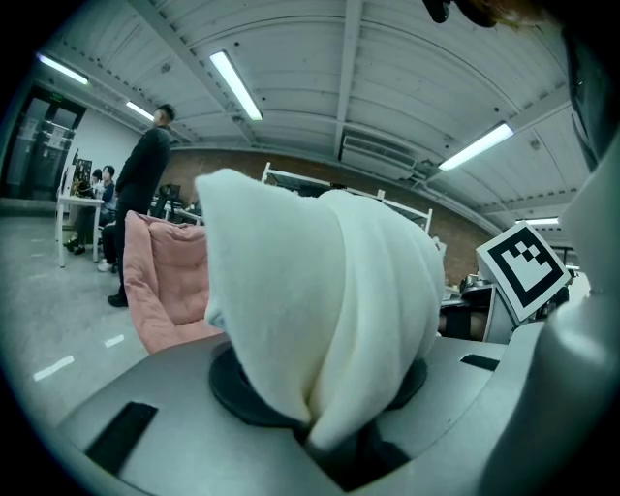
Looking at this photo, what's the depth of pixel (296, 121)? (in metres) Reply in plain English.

2.12 metres.

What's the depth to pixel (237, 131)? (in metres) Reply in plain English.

2.63 metres or so.

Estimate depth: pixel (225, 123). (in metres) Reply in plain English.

Pixel (225, 123) sits about 2.34 metres away.

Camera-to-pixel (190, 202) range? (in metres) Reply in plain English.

3.00 metres, roughly.

